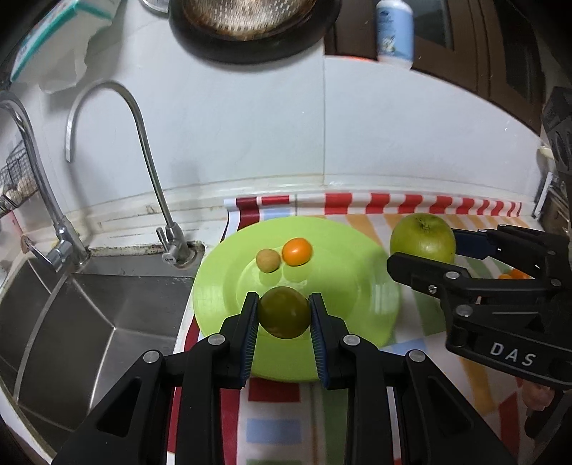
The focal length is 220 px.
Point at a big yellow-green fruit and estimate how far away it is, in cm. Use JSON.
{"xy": [285, 315], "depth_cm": 10.2}
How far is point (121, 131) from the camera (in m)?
0.26
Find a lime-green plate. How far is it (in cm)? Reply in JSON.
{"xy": [346, 267], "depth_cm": 25.3}
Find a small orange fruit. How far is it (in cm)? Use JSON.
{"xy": [296, 250], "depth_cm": 24.8}
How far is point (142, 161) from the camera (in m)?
0.30
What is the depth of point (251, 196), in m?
0.33
